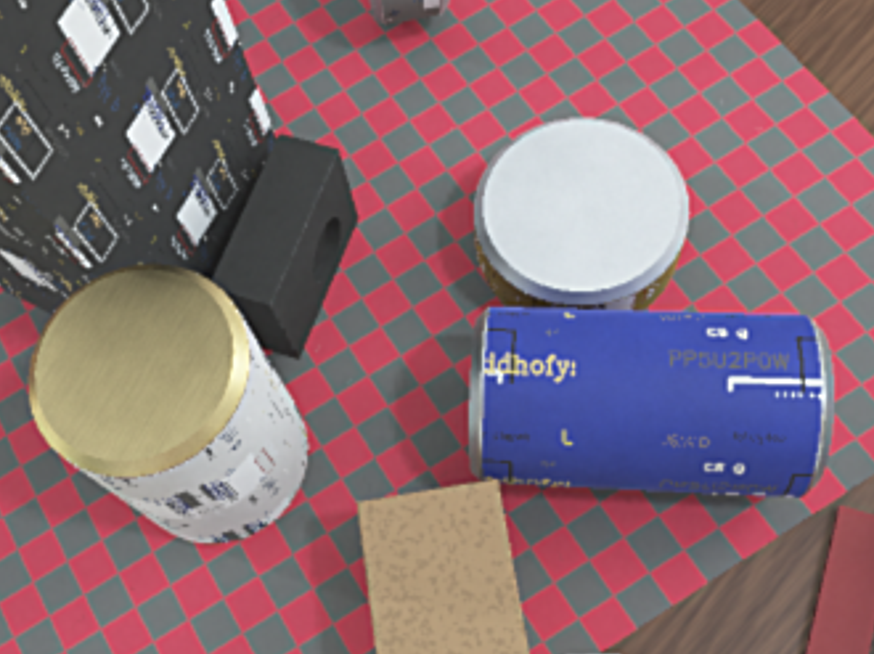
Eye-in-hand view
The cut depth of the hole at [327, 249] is 6 millimeters.
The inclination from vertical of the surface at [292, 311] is 0°.
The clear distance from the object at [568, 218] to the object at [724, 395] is 6 millimeters.
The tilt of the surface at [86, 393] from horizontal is 0°.
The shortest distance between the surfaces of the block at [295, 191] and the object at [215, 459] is 13 millimeters.
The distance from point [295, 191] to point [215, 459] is 125 millimeters.
